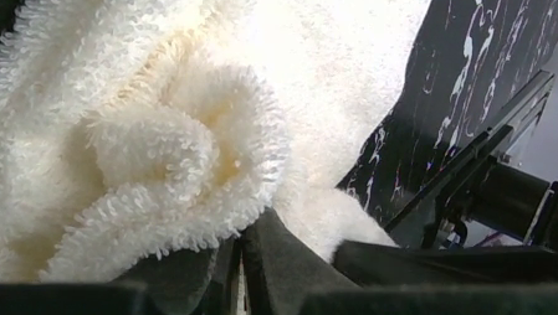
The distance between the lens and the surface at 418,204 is 39.7 cm.
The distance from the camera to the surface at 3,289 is 3.4 cm.
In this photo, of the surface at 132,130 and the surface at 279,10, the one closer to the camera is the surface at 132,130.
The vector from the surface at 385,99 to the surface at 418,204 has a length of 20.5 cm.
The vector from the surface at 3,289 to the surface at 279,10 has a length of 11.4 cm.
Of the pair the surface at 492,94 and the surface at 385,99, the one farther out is the surface at 492,94.
